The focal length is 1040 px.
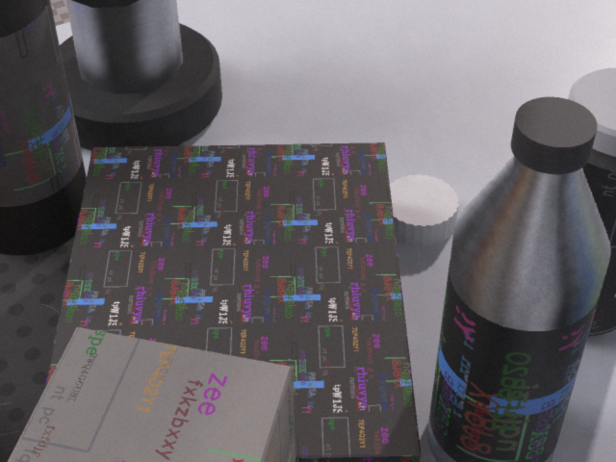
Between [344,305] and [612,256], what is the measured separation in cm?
13.9

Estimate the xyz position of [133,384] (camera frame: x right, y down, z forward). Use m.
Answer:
(-0.053, 0.046, 0.312)

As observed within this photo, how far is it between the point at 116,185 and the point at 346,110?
20.9 centimetres

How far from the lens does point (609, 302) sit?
547mm

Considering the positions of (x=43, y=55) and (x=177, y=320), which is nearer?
(x=177, y=320)

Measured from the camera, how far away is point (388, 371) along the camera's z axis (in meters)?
0.476

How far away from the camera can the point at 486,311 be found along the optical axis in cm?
42.0

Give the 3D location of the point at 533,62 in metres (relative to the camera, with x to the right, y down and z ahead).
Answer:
(0.165, -0.124, 0.758)

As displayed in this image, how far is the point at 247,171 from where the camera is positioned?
1.887ft

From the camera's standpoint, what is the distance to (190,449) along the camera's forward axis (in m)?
0.296

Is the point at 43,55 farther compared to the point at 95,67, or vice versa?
the point at 95,67

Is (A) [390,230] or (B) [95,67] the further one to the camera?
(B) [95,67]

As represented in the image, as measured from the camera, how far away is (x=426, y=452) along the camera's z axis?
520mm

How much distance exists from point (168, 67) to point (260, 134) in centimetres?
7.5

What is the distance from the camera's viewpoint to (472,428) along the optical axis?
18.66 inches

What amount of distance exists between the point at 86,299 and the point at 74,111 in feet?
0.646

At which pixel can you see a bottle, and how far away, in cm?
(520,295), 40.4 cm

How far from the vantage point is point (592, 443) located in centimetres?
52.3
